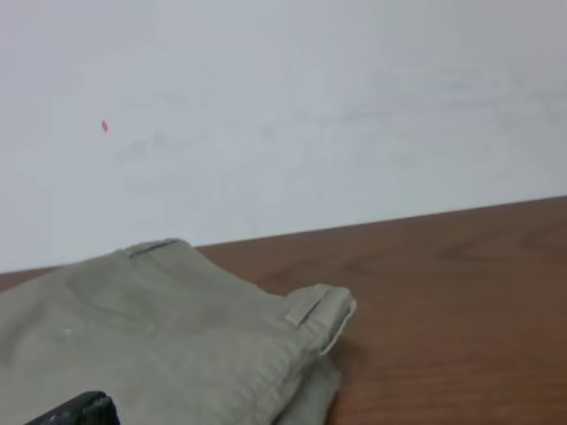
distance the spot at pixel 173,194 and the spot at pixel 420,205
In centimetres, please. 31.1 cm
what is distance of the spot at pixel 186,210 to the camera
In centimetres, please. 66.9 cm
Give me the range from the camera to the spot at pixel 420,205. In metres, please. 0.662 m
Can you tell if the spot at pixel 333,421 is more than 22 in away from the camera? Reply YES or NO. NO
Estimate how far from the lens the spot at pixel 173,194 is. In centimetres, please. 66.0 cm
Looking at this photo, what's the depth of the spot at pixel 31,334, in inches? 13.6 in
